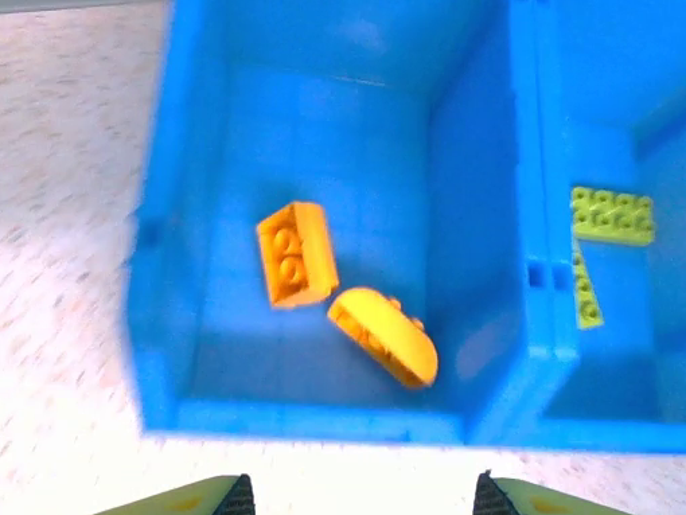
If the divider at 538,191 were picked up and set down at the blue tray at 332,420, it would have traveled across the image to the left.
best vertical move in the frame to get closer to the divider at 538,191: up
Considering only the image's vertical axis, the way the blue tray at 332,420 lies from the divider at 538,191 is down.
